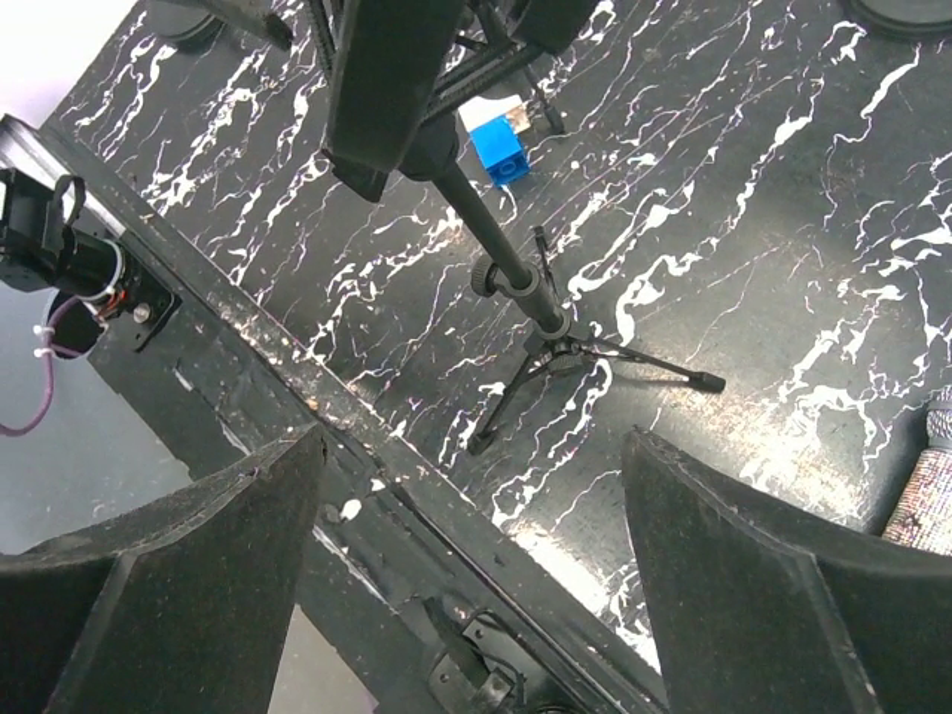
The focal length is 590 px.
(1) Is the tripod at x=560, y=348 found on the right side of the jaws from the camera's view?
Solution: yes
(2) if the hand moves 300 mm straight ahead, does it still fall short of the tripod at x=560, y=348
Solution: no
